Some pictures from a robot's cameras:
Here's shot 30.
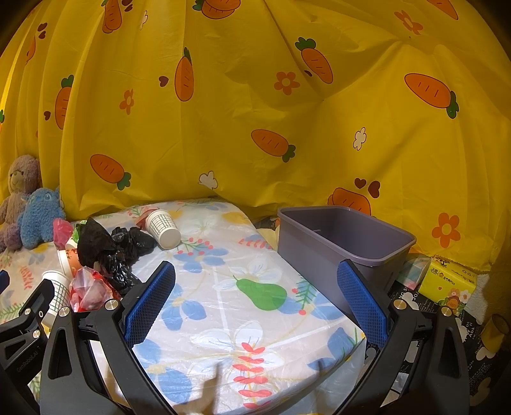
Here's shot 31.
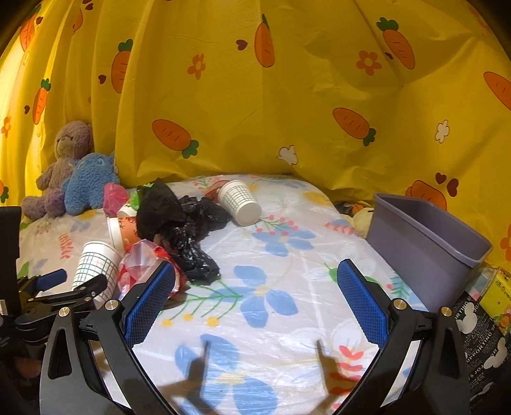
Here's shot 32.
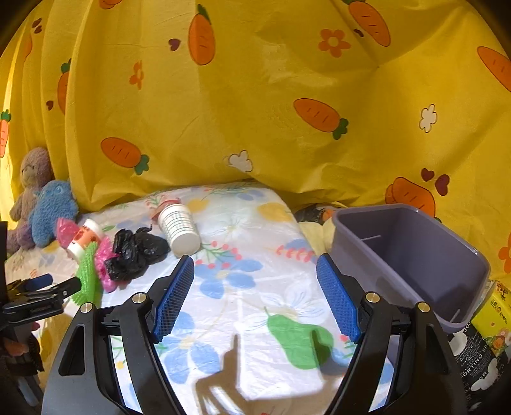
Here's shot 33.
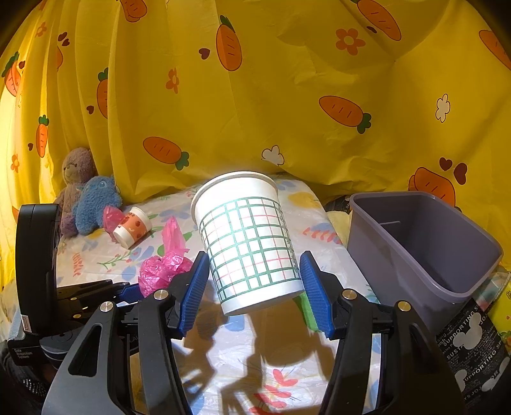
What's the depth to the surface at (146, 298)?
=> 70 mm.
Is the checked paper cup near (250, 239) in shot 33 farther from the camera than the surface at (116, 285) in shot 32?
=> No.
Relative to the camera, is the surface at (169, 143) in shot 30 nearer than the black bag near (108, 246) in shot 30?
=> No.
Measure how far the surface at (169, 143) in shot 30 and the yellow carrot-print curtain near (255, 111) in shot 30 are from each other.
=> 299 mm.
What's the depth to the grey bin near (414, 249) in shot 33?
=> 319 mm.
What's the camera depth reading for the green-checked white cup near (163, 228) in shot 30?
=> 371 mm.
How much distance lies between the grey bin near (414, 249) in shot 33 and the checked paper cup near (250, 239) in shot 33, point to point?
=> 422 mm.
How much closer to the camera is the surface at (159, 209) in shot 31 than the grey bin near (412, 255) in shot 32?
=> 69 mm.
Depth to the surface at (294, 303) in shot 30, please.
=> 258 mm.
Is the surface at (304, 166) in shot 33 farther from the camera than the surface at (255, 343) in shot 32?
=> Yes.
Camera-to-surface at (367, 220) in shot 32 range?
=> 287 mm.
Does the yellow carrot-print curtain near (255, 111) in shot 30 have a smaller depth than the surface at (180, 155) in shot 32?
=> No.
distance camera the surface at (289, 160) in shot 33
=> 511 mm.
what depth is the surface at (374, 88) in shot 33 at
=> 406 mm.
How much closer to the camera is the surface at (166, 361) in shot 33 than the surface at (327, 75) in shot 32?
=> 365 mm.
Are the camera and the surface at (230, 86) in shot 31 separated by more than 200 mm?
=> Yes.
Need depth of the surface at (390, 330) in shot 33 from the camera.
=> 56 mm.
